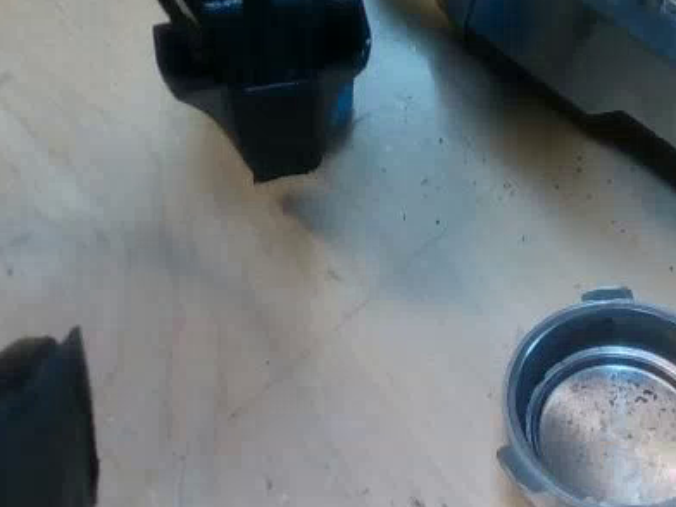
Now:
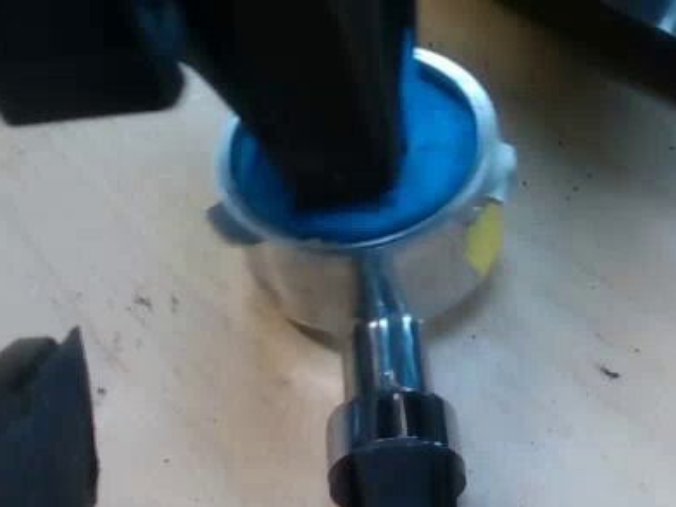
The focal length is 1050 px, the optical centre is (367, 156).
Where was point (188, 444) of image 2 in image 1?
out of view
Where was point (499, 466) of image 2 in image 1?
out of view
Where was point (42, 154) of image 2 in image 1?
[332, 347]
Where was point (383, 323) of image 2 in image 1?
out of view
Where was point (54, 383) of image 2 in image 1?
on the gripper
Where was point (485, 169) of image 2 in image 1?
out of view
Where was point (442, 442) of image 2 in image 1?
out of view
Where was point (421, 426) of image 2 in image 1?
out of view
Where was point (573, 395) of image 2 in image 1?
out of view
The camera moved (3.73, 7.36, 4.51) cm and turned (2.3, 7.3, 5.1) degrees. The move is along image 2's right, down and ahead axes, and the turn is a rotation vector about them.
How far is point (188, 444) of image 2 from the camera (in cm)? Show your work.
In image 1: out of view, so can't triangulate
Estimated depth ≈ 22.0 cm
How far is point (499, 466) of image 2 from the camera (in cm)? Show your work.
In image 1: out of view, so can't triangulate
Estimated depth ≈ 21.8 cm
